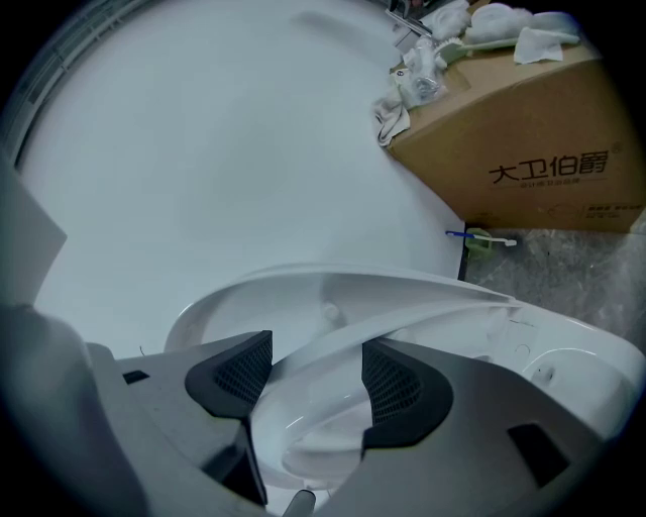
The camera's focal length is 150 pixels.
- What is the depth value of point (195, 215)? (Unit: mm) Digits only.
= 232
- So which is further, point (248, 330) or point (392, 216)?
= point (392, 216)
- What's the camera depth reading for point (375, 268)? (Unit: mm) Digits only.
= 376
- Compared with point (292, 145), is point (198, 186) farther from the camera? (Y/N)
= N.
